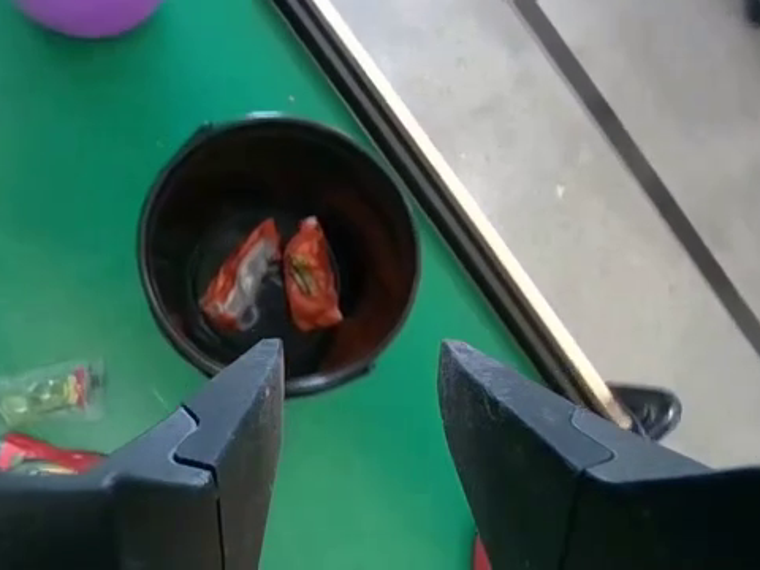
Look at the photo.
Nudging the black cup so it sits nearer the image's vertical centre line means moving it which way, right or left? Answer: Right
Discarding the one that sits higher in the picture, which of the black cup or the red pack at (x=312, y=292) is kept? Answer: The red pack
